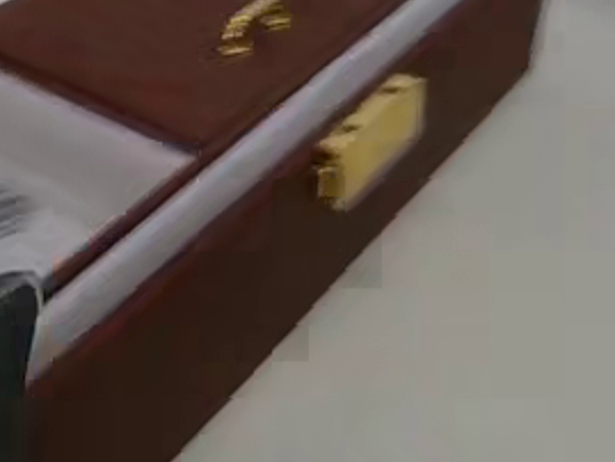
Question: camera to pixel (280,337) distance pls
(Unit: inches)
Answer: Depth: 8.2 in.

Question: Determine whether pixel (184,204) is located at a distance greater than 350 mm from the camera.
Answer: No

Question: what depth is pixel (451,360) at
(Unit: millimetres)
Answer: I'd estimate 207 mm.

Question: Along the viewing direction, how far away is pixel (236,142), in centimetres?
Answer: Somewhere near 17.6 cm.

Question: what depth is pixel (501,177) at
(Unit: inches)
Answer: About 10.0 in.

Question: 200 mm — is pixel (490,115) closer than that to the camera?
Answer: No

